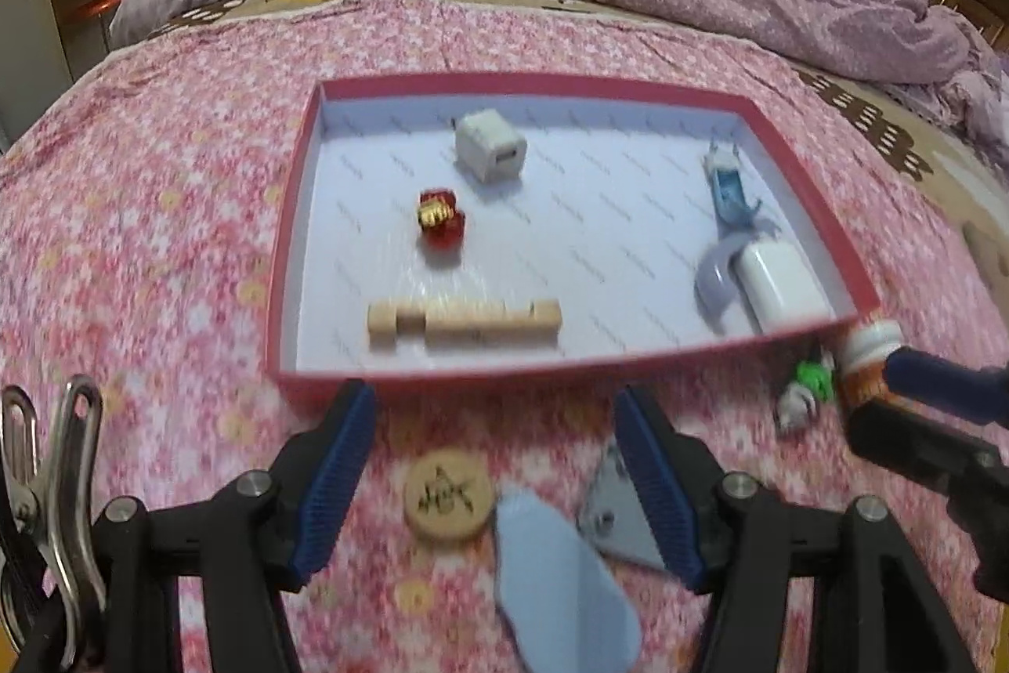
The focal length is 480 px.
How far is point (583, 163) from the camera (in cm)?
26.2
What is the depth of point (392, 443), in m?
0.17
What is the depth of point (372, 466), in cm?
15.9
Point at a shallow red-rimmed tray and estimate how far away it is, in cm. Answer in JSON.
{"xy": [294, 216], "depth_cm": 19.6}
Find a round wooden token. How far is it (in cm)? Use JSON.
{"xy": [446, 501], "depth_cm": 14.4}
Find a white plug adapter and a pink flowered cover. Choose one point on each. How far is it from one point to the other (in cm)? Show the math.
White plug adapter: pixel (490, 144), depth ≈ 22.5 cm
Pink flowered cover: pixel (145, 216), depth ≈ 20.7 cm
Gap across the image ≈ 18.7 cm
Depth gap = 22.5 - 20.7 = 1.8 cm
Straight-line distance = √(gap across the image² + depth gap²) = √(18.7² + 1.8²) = 18.8 cm
